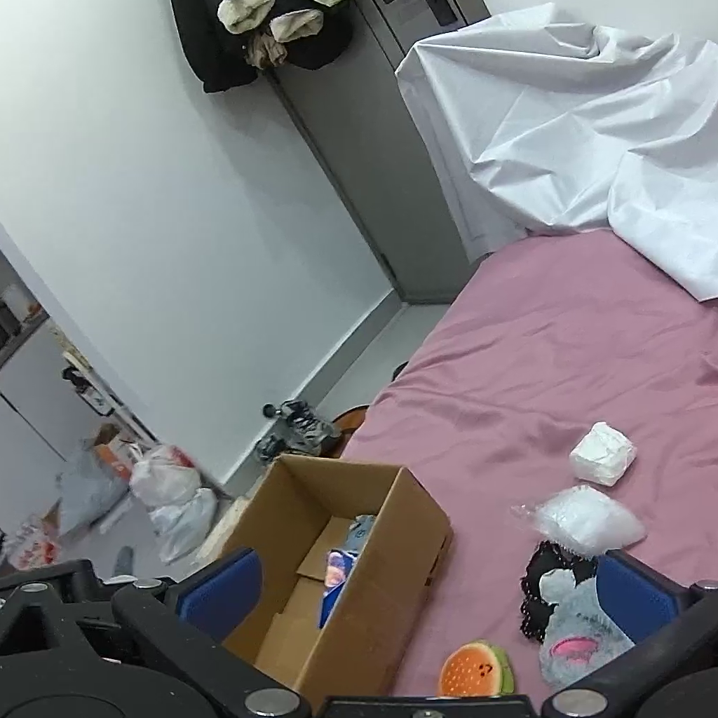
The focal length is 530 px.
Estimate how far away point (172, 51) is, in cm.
107.1
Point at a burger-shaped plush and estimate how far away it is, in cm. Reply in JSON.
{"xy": [475, 669], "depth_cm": 31.7}
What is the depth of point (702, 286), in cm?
47.0
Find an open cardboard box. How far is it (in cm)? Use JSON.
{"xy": [407, 567], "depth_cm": 37.5}
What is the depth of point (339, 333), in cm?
170.4
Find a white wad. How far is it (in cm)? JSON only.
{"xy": [601, 455], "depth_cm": 38.1}
